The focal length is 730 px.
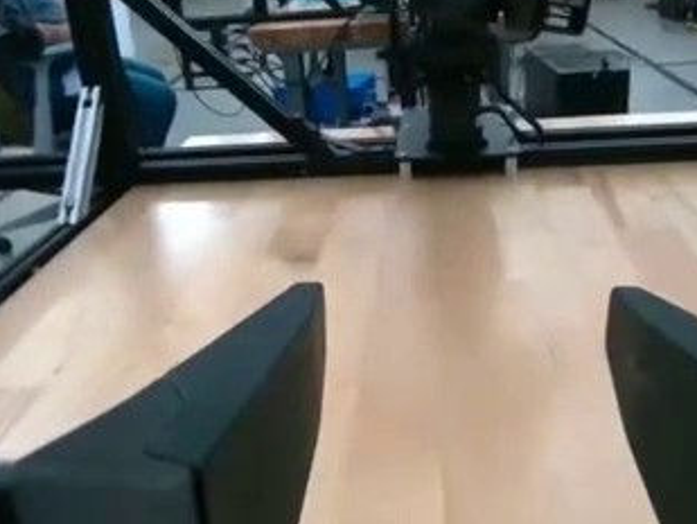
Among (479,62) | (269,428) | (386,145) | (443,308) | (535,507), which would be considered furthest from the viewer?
(386,145)

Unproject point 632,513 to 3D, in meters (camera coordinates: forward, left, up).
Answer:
(0.318, -0.124, -0.109)

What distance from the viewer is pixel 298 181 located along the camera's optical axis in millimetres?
752

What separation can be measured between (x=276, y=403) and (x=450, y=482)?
0.282 meters

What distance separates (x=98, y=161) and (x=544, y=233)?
1.540ft

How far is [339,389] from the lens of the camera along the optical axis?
42.4 cm

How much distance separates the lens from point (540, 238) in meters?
0.579

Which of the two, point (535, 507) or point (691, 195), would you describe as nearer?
point (535, 507)

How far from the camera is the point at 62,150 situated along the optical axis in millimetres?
853

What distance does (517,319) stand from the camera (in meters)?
0.473

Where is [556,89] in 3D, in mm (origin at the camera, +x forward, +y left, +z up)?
(2011, -588, 488)

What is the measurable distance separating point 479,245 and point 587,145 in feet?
0.769

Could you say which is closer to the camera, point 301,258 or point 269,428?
point 269,428

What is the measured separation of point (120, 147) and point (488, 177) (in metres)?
0.384

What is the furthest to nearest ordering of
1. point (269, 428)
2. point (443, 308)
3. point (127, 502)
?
point (443, 308)
point (269, 428)
point (127, 502)

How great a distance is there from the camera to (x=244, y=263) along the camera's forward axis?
587mm

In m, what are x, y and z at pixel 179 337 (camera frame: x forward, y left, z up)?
(0.491, 0.109, -0.048)

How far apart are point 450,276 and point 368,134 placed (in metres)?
0.384

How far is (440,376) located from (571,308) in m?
0.115

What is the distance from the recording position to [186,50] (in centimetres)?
71.9

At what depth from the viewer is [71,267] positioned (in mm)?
607

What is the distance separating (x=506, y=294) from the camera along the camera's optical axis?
50.5 centimetres

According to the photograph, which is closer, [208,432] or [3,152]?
[208,432]
